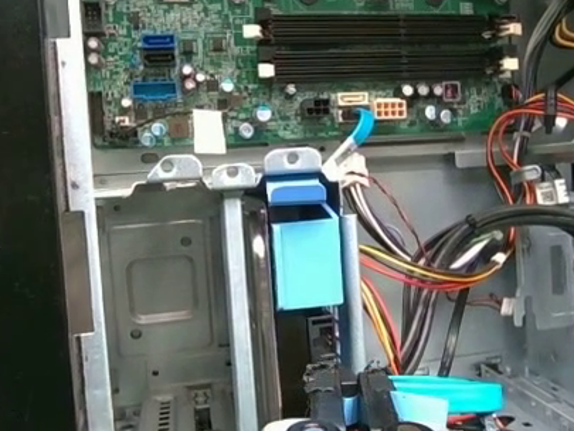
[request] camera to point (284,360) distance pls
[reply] Roughly 17.6 centimeters from the viewpoint.
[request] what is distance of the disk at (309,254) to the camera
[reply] Depth: 17.1 centimeters.
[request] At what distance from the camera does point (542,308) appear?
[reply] About 29.8 centimeters.
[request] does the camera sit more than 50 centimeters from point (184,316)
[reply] No
